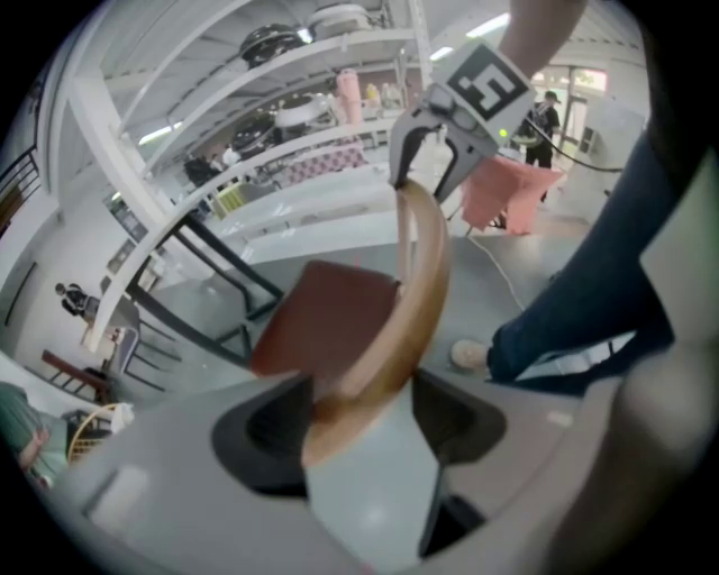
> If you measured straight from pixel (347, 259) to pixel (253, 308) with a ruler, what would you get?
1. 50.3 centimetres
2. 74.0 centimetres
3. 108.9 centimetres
2.
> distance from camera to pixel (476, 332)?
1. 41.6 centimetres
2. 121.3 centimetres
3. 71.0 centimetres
3.
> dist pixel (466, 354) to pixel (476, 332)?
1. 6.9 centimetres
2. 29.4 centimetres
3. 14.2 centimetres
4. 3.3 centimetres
3.
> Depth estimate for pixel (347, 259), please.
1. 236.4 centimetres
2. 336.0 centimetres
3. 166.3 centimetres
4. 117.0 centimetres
4.
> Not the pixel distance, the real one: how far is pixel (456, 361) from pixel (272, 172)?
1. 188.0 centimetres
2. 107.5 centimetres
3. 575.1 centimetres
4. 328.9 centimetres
3.
